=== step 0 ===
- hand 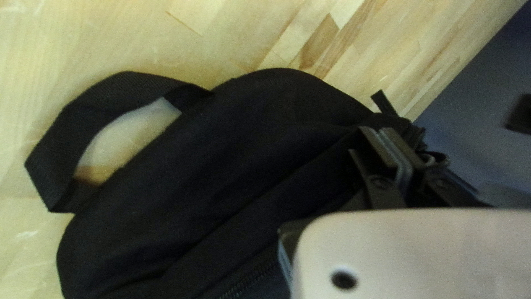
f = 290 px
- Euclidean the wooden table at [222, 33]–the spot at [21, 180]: 14.5 cm
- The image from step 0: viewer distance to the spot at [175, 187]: 17.6 cm
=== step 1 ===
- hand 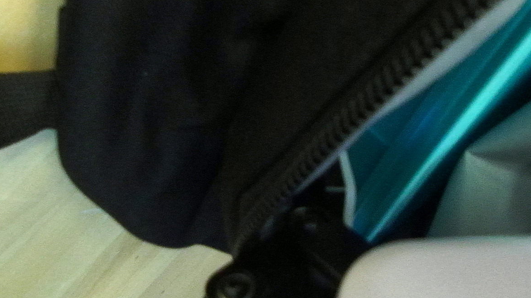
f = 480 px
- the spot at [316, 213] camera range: 11.6 cm
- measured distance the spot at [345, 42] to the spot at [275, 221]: 4.5 cm
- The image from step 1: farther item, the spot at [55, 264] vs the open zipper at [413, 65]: the spot at [55, 264]
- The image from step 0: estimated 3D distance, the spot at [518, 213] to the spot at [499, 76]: 72.0 cm
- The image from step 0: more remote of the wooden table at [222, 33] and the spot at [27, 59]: the wooden table at [222, 33]
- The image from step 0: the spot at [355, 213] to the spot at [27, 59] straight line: 15.3 cm
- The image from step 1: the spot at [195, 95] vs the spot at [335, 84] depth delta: 7.2 cm
